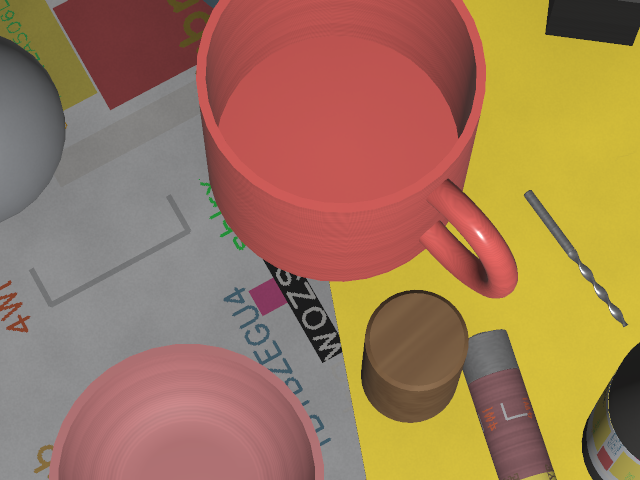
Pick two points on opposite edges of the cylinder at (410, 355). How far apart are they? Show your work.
Physical size ~ 3.2 cm
Opposite edges: (364, 344), (462, 368)
Size in the image = sqrt((462 - 364)**2 + (368 - 344)**2) = 101 px
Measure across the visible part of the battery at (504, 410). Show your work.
Physical size ~ 1.8 cm
Opposite edges: (479, 419), (530, 402)
Size in the image = sqrt((530 - 479)**2 + (419 - 402)**2) = 54 px
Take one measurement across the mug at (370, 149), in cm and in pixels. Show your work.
Physical size ~ 8.5 cm
Opposite edges: (205, 149), (472, 149)
Size in the image = 472 - 205 = 267 px
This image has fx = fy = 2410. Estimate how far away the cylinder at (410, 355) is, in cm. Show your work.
Distance = focal length * physical size / size in the image = 2410 * 3.2 / 101 = 76.4 cm
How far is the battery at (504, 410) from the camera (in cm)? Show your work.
Distance = focal length * physical size / size in the image = 2410 * 1.8 / 54 = 80.3 cm
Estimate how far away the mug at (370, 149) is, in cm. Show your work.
Distance = focal length * physical size / size in the image = 2410 * 8.5 / 267 = 76.7 cm
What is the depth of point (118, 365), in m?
0.792
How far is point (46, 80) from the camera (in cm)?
79.7
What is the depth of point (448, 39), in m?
0.789
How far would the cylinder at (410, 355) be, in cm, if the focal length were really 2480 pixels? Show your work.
Distance = focal length * physical size / size in the image = 2480 * 3.2 / 101 = 78.6 cm
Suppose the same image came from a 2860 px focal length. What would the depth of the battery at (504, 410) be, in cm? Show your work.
Distance = focal length * physical size / size in the image = 2860 * 1.8 / 54 = 95.3 cm
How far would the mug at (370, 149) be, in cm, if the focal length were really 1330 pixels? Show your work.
Distance = focal length * physical size / size in the image = 1330 * 8.5 / 267 = 42.3 cm
